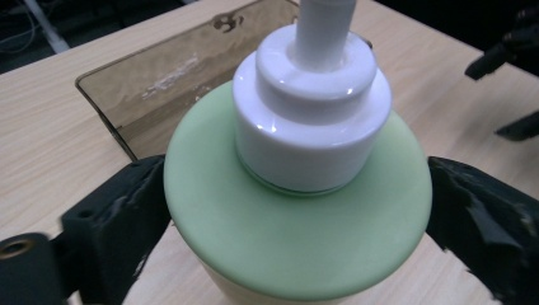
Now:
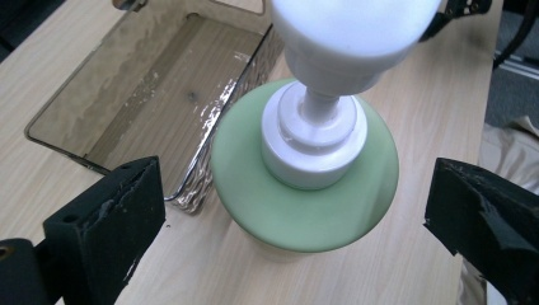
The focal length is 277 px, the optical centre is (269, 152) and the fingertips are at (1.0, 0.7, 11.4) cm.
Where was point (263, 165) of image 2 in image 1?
[234, 154]
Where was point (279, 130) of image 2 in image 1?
[254, 78]
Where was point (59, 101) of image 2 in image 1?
[118, 66]
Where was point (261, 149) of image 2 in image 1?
[234, 128]
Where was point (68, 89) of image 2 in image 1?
[131, 60]
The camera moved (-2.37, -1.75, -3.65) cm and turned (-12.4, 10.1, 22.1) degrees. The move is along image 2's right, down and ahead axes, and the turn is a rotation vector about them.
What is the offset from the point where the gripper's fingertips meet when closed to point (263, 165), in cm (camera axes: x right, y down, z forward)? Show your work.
In image 1: (234, 154)
Lens distortion: small
Without the rotation = (234, 154) rotated by (12.4, -10.1, -22.1) degrees = (174, 117)
Parallax in x = 174 − 263 = -89 px
Pixels from centre = 174 − 269 = -95 px
Depth = (focal length × move right − pixels from centre × move ahead) / parallax = (277 × (-2.37) − (-95) × (-3.65)) / (-89) = (-656.49 − 346.75) / (-89) = -1003.24 / (-89) = 11.3 cm
Right of the camera = (x − centre x) × depth / focal length = (263 − 269) × 11.3 / 277 = -0.2 cm
Down from the camera = (y − centre y) × depth / focal length = (165 − 152) × 11.3 / 277 = 0.5 cm
From the fingertips = (right, down, depth) − fingertips = (-0.2, 0.5, 11.3) − (1.0, 0.7, 11.4) = (-1.2, -0.2, -0.1) cm
Between the fingers? yes
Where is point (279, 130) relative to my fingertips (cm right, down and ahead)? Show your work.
In image 1: (254, 78)
Lens distortion: small
Without the rotation = (254, 78) rotated by (12.4, -10.1, -22.1) degrees = (159, 29)
Parallax in x = 159 − 279 = -120 px
Pixels from centre = 159 − 269 = -110 px
Depth = (focal length × move right − pixels from centre × move ahead) / parallax = (277 × (-2.37) − (-110) × (-3.65)) / (-120) = (-656.49 − 401.5) / (-120) = -1057.99 / (-120) = 8.8 cm
Right of the camera = (x − centre x) × depth / focal length = (279 − 269) × 8.8 / 277 = 0.3 cm
Down from the camera = (y − centre y) × depth / focal length = (130 − 152) × 8.8 / 277 = -0.7 cm
From the fingertips = (right, down, depth) − fingertips = (0.3, -0.7, 8.8) − (1.0, 0.7, 11.4) = (-0.7, -1.4, -2.6) cm
Between the fingers? no
